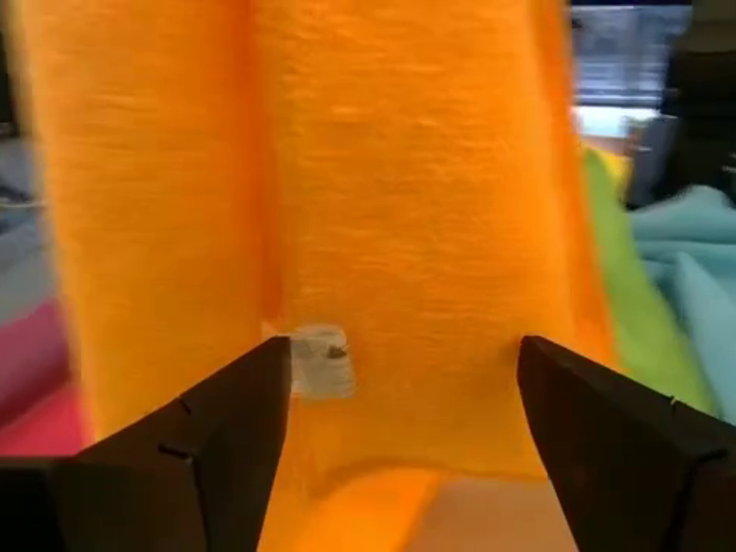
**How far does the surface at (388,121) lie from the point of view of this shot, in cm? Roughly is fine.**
11

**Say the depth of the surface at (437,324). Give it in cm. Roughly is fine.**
12

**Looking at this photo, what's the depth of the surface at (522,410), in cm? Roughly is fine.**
12

